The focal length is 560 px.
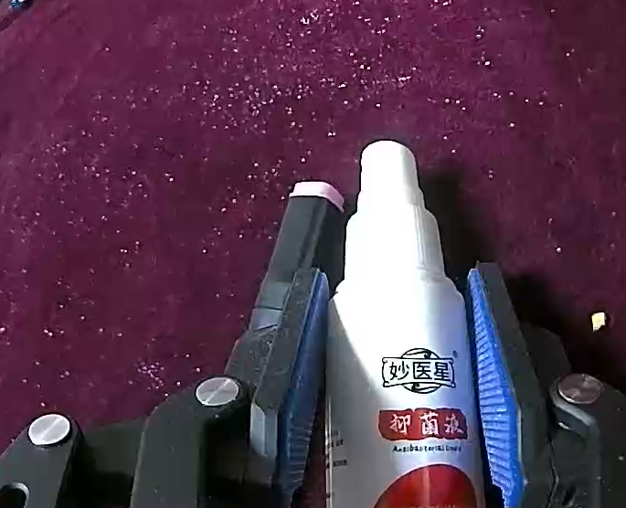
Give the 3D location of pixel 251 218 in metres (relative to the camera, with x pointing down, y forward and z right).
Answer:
(-0.011, 0.174, -0.019)

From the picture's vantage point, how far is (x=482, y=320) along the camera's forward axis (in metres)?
0.099

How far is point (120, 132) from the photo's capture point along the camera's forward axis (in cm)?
23.9

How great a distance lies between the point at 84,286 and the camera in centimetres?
20.4

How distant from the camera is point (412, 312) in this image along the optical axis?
10.4 cm

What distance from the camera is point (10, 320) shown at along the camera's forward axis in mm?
222

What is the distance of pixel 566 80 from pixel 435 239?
0.206 feet

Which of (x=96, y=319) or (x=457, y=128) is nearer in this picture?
(x=457, y=128)

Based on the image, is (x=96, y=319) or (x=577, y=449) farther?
(x=96, y=319)

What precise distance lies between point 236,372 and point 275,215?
83 mm

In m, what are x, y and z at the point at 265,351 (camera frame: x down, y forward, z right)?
(0.017, 0.097, -0.008)

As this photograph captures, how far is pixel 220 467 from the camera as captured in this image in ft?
0.248

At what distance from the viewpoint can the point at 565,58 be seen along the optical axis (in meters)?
0.139

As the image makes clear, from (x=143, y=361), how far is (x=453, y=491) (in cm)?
11.3

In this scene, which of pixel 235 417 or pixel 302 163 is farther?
pixel 302 163

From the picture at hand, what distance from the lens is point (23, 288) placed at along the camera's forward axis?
22.6 cm

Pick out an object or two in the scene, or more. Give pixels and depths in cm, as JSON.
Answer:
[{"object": "white spray bottle", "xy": [406, 376], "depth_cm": 9.8}]

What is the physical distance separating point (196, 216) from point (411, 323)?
10.5 cm
